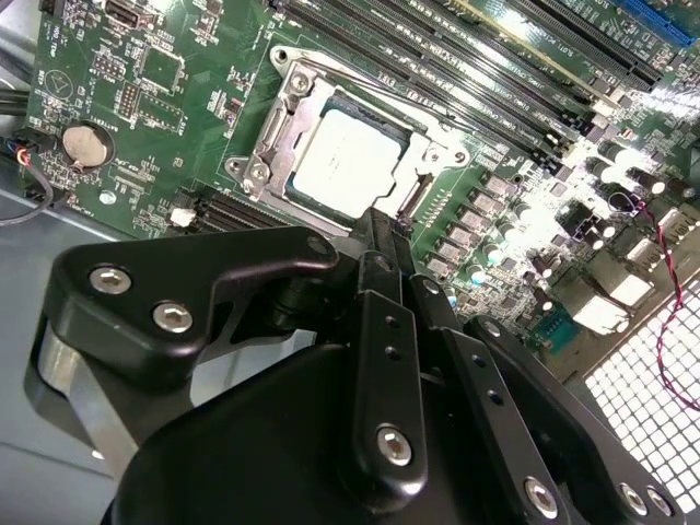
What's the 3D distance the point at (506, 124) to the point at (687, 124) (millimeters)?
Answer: 85 millimeters
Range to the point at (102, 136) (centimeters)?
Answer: 20 centimeters
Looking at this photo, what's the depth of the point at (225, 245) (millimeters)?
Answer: 93 millimeters
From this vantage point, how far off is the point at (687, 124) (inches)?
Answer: 8 inches
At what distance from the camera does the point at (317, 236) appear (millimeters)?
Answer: 114 millimeters
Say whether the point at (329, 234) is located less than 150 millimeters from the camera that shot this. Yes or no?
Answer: no
